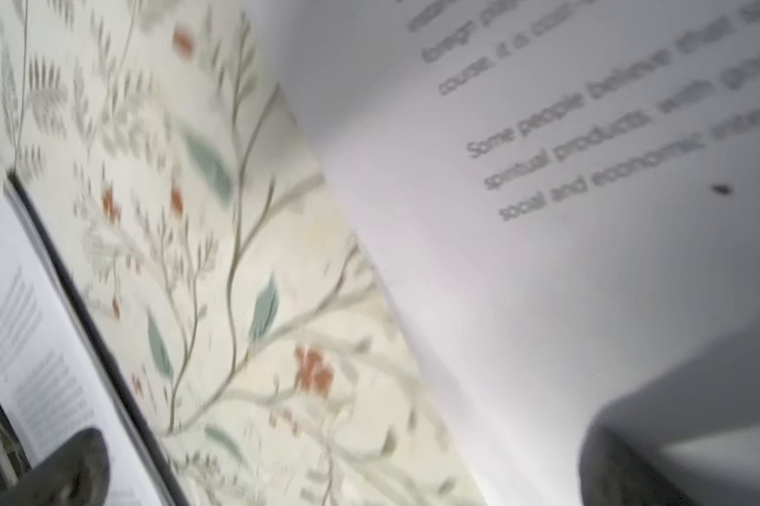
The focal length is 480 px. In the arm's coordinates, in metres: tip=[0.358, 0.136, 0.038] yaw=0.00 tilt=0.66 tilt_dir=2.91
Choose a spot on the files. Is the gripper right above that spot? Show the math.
Files: at (645, 65)
Going straight down, the gripper lands at: (414, 372)
Offset right in the picture ~ 0.036 m
Offset up in the picture ~ 0.072 m
Picture right, in the arm's axes = (cos(yaw), sin(yaw)) = (cos(0.00), sin(0.00)) = (1.000, 0.000)
Picture up, in the arm's axes = (-sin(yaw), cos(yaw)) = (0.000, 1.000)
Move = offset right * picture right + offset up * picture up = 0.036 * (1.000, 0.000) + 0.072 * (0.000, 1.000) = (0.036, 0.072) m
New position = tip + move = (0.358, 0.136) + (0.036, 0.072) = (0.394, 0.208) m
Distance to move = sqrt(0.036**2 + 0.072**2) = 0.080 m
Lined up (within 0.02 m)? 0.080 >= 0.02, so no
